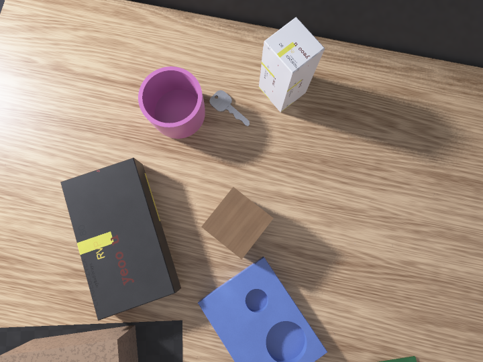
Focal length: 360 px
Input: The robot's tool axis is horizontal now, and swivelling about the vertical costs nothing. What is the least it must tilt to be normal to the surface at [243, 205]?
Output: 90 deg
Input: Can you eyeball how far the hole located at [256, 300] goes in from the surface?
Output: 1.0 centimeters
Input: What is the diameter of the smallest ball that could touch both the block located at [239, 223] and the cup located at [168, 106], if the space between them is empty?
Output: 7.8 centimeters
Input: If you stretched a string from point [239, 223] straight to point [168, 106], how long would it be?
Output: 15.9 centimeters
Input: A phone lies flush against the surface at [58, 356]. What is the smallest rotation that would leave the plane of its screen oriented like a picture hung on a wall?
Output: 90 deg
